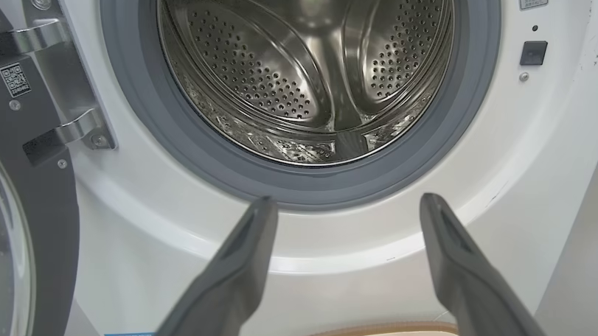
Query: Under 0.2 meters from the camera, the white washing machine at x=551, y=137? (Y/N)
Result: N
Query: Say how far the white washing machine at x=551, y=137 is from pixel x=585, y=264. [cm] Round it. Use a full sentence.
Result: The actual distance between the white washing machine at x=551, y=137 and pixel x=585, y=264 is close to 56 centimeters.
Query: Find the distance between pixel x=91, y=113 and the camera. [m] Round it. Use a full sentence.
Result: The estimated depth of pixel x=91, y=113 from the camera is 0.35 meters.
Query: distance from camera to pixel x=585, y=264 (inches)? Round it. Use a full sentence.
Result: Relative to the camera, pixel x=585, y=264 sits at a depth of 26 inches.
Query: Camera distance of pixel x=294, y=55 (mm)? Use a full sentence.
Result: Seen from the camera, pixel x=294, y=55 lies at a depth of 681 millimeters.
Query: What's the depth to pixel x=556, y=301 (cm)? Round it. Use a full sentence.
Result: The camera sees pixel x=556, y=301 at a depth of 60 centimeters.
